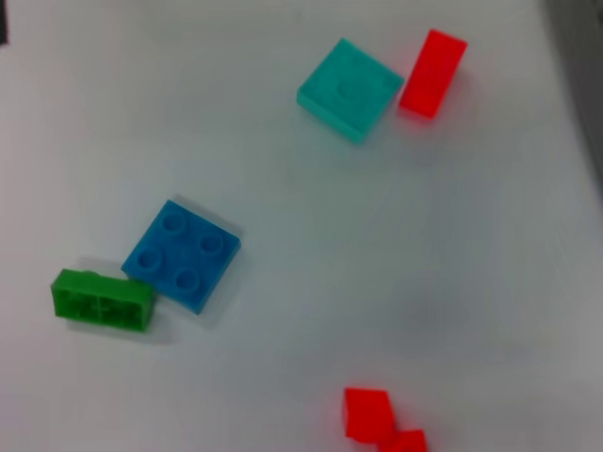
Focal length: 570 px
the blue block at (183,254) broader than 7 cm nope
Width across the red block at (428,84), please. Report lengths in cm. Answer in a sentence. From the image, the width of the red block at (428,84) is estimated at 1.5 cm.
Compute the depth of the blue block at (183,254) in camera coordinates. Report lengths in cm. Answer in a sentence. From the lens, the blue block at (183,254) is about 20.3 cm away.
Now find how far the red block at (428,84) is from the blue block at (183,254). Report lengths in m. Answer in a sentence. The blue block at (183,254) and the red block at (428,84) are 0.116 m apart.
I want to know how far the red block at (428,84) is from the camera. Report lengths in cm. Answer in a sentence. The z-distance from the camera to the red block at (428,84) is 22.6 cm.
